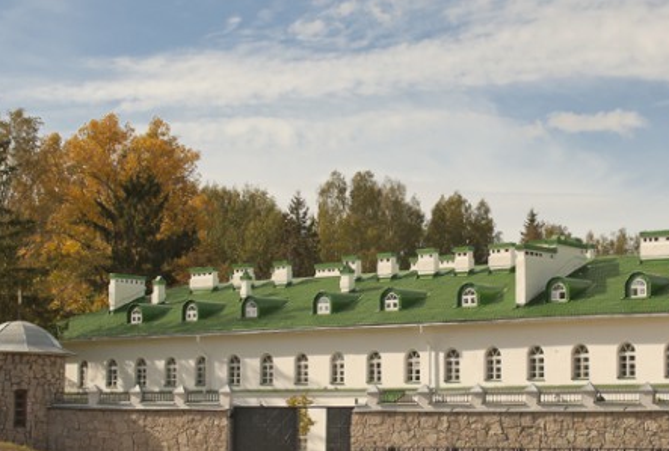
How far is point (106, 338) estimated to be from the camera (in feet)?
185

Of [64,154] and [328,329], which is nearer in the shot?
[328,329]

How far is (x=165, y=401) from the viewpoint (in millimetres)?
47422

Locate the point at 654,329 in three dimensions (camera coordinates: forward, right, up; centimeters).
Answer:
(4217, 1010, -328)

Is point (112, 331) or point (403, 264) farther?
point (403, 264)

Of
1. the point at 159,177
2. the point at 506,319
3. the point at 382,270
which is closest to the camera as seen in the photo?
the point at 506,319

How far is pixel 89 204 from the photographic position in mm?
67305

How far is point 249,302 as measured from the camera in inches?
2119

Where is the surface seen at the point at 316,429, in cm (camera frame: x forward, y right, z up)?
(4321, -58, -654)

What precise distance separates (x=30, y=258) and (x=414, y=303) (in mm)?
22519

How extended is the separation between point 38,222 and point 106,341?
467 inches

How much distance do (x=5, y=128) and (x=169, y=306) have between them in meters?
16.7

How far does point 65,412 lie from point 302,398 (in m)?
8.58

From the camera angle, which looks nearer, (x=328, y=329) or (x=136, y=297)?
(x=328, y=329)

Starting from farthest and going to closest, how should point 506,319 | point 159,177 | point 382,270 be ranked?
point 159,177 → point 382,270 → point 506,319

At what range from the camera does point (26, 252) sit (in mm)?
62637

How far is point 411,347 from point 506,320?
456cm

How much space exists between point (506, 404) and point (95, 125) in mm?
36429

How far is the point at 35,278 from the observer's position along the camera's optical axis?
190 ft

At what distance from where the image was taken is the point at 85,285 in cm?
6752

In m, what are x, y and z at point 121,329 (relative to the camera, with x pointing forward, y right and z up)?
(56.92, -8.91, -4.37)

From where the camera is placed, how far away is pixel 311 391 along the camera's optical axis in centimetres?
5056

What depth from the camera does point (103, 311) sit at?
60339 mm
